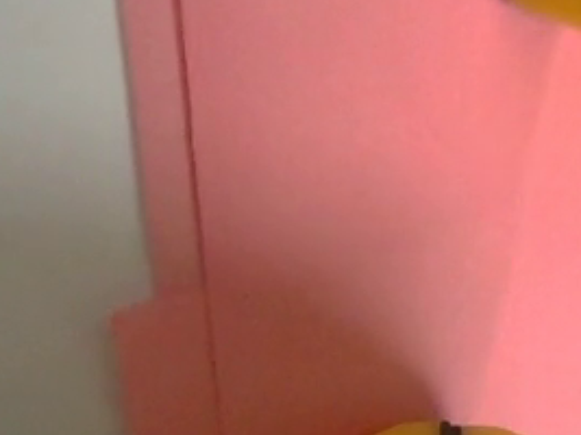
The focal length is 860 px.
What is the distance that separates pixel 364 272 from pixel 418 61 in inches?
0.93

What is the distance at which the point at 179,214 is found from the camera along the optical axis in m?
0.085

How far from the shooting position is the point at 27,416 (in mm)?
82

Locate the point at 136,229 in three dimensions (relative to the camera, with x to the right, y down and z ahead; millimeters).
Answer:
(-14, 1, 83)

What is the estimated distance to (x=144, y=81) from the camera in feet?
0.270

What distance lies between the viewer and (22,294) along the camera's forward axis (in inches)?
3.17

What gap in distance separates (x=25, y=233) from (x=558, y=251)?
5.9 cm

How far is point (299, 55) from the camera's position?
3.43 inches

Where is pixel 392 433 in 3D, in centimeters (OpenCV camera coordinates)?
(1.1, 2.2, 8.9)

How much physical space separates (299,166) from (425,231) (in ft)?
0.054

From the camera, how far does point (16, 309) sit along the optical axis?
3.17 inches

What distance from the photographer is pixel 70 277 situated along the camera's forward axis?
0.269 feet

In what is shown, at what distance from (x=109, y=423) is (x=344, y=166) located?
0.109 feet

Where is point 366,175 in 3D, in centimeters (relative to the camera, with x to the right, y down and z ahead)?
(0.8, -0.5, 9.1)

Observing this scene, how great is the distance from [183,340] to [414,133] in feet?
0.105

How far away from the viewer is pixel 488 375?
0.099 meters

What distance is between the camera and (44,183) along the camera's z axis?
0.263 feet
